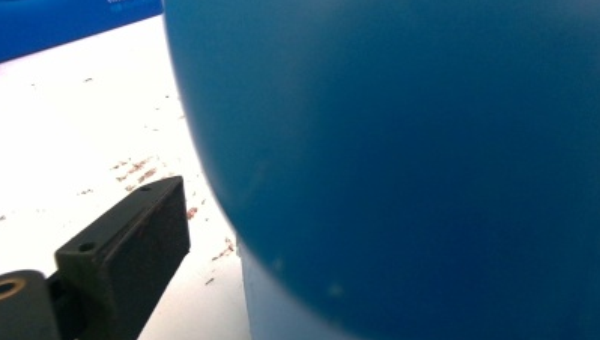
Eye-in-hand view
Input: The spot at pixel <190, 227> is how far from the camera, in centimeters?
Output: 18.8 centimeters.
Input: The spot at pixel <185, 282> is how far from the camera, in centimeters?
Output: 16.5 centimeters.
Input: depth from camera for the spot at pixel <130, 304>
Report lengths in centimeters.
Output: 7.9 centimeters.
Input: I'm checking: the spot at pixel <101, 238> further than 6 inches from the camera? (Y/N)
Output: N.
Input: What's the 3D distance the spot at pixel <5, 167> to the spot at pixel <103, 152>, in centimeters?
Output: 5.8 centimeters.
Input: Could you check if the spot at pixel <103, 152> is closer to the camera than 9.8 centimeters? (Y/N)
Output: N.
